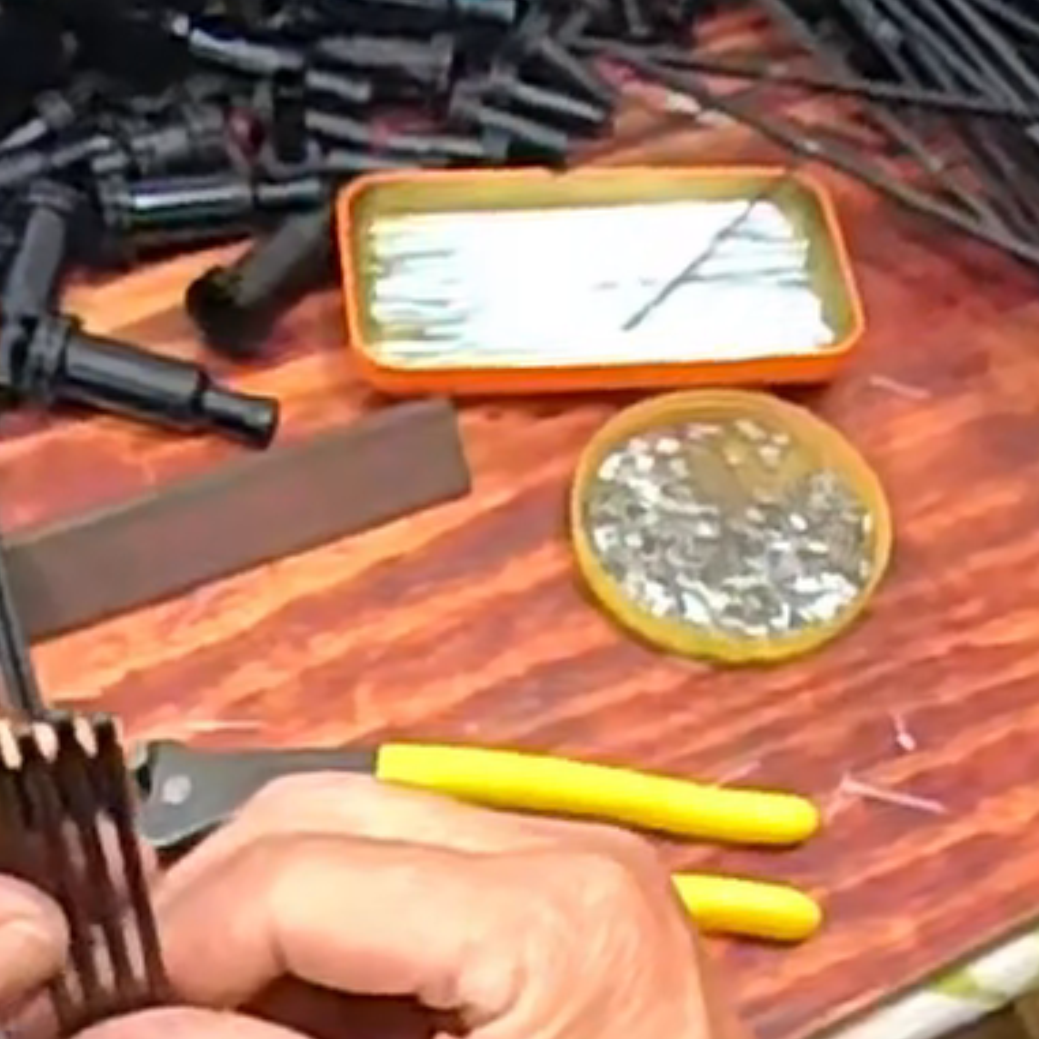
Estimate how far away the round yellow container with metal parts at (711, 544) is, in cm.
53.5
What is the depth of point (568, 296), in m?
0.56
